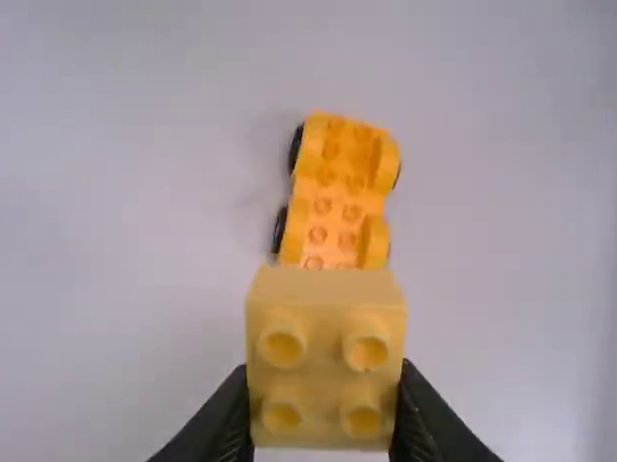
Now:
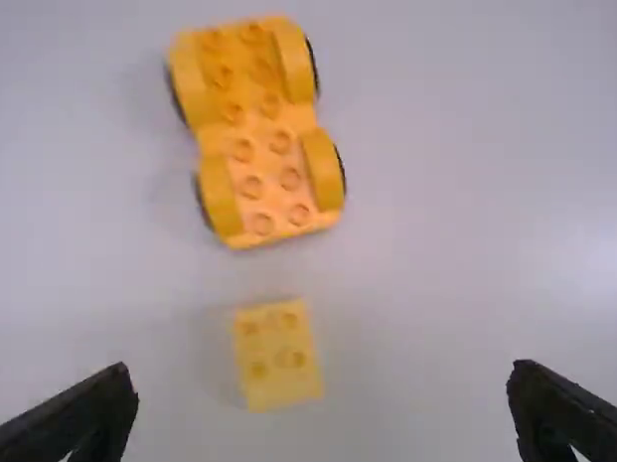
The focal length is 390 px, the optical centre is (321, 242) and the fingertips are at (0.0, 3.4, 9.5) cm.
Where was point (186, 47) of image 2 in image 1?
[320, 122]
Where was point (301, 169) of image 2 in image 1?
[358, 238]
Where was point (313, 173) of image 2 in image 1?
[368, 246]
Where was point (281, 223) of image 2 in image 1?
[328, 269]
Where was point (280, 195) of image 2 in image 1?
[335, 249]
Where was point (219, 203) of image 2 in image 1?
[294, 235]
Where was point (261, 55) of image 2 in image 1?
[364, 149]
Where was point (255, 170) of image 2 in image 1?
[326, 224]
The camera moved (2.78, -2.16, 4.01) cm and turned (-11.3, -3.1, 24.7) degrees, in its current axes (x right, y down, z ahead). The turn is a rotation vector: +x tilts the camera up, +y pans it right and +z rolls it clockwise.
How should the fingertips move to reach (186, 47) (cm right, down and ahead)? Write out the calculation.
Match in image 1: (320, 122)
Lens distortion: small
Corrected for the turn = (320, 122) rotated by (11.3, 3.1, -24.7) degrees = (270, 42)
Parallax in x = 270 − 186 = 84 px
Pixels from centre = 270 − 321 = -51 px
Depth = (focal length × move right − pixels from centre × move ahead) ÷ parallax = (390 × 2.78 − (-51) × 4.01) ÷ 84 = (1084.2 − (-204.51)) ÷ 84 = 1288.71 ÷ 84 = 15.3 cm
Right of the camera = (x − centre x) × depth ÷ focal length = (186 − 321) × 15.3 ÷ 390 = -5.3 cm
Down from the camera = (y − centre y) × depth ÷ focal length = (47 − 242) × 15.3 ÷ 390 = -7.7 cm
Offset = (right, down, depth) − fingertips = (-5.3, -7.7, 15.3) − (0.0, 3.4, 9.5) = (-5.3, -11.1, 5.8) cm
Is that point where the fingertips would close? no
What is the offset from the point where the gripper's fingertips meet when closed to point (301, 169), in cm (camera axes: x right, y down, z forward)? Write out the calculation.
Match in image 1: (358, 238)
Lens distortion: small
Corrected for the turn = (358, 238) rotated by (11.3, 3.1, -24.7) degrees = (358, 142)
Parallax in x = 358 − 301 = 57 px
Pixels from centre = 358 − 321 = 37 px
Depth = (focal length × move right − pixels from centre × move ahead) ÷ parallax = (390 × 2.78 − 37 × 4.01) ÷ 57 = (1084.2 − 148.37) ÷ 57 = 935.83 ÷ 57 = 16.4 cm
Right of the camera = (x − centre x) × depth ÷ focal length = (301 − 321) × 16.4 ÷ 390 = -0.8 cm
Down from the camera = (y − centre y) × depth ÷ focal length = (169 − 242) × 16.4 ÷ 390 = -3.1 cm
Offset = (right, down, depth) − fingertips = (-0.8, -3.1, 16.4) − (0.0, 3.4, 9.5) = (-0.8, -6.5, 6.9) cm
Is that point where the fingertips would close? no
